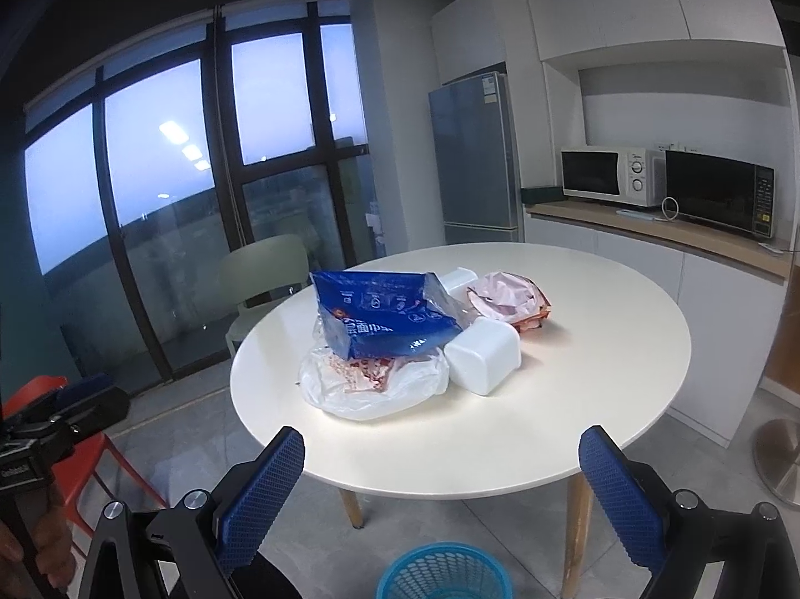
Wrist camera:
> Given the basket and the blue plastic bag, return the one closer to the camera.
blue plastic bag
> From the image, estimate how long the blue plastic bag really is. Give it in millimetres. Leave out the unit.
181
